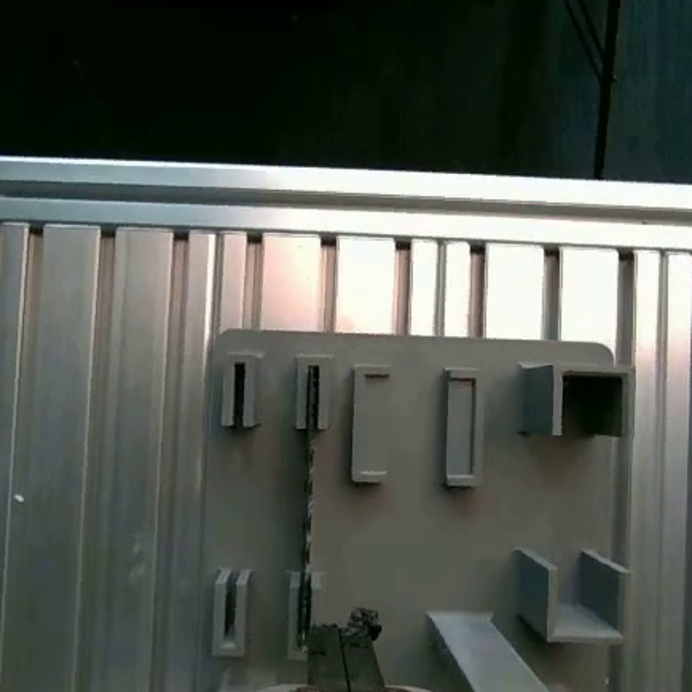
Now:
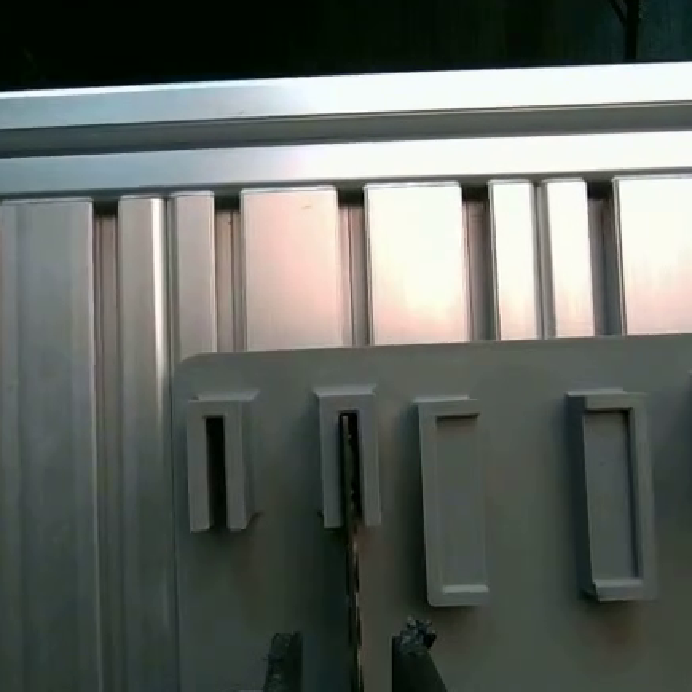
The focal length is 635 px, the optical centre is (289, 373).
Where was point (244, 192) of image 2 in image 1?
[265, 234]
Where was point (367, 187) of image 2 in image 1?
[338, 237]
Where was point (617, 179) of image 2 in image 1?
[487, 244]
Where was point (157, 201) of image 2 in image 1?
[212, 235]
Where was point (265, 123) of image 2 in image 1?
[280, 193]
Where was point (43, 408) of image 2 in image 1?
[134, 354]
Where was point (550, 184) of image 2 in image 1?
[448, 244]
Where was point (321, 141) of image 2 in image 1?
[313, 207]
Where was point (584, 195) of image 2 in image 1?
[468, 252]
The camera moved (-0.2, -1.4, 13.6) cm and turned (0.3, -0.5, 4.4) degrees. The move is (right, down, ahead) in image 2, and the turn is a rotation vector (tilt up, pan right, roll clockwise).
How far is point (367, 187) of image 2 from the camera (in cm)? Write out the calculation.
Match in image 1: (338, 237)
Lens distortion: small
Without the rotation = (338, 237) rotated by (-0.3, 0.5, -4.4) degrees = (333, 237)
Parallax in y = 237 - 187 = 50 px
Pixels from centre = 237 - 373 = -136 px
Depth = (focal length * move down - pixels from centre * move ahead) / parallax = (635 * (-1.4) - (-136) * 13.6) / 50 = (-889 - (-1849.6)) / 50 = 960.6 / 50 = 19.2 cm
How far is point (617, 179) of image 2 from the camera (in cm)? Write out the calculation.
Match in image 1: (487, 244)
Lens distortion: small
Without the rotation = (487, 244) rotated by (-0.3, 0.5, -4.4) degrees = (482, 232)
Parallax in x = 482 - 617 = -135 px
Pixels from centre = 482 - 289 = 193 px
Depth = (focal length * move right - pixels from centre * move ahead) / parallax = (635 * (-0.2) - 193 * 13.6) / (-135) = (-127 - 2624.8) / (-135) = -2751.8 / (-135) = 20.4 cm
